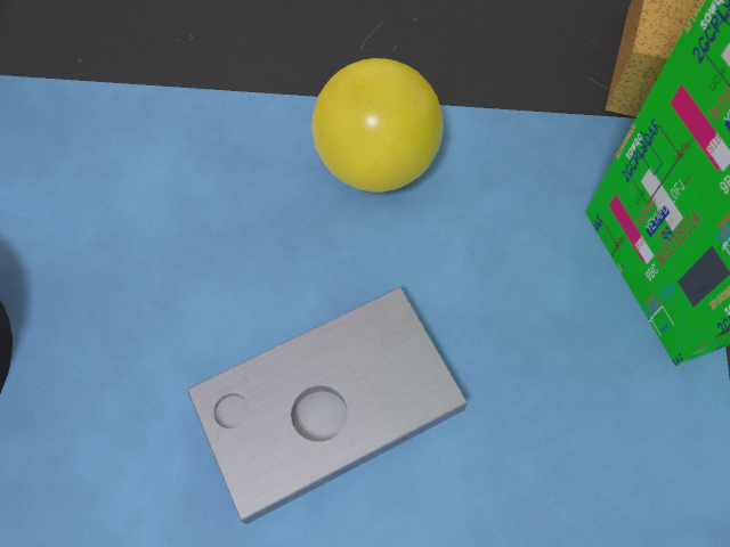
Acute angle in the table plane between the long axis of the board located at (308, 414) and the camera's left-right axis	27°
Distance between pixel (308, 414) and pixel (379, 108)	4.9 inches
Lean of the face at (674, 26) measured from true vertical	90°
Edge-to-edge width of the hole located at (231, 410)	0.5 inches
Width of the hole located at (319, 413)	0.9 inches
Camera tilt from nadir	24°
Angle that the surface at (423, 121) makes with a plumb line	39°
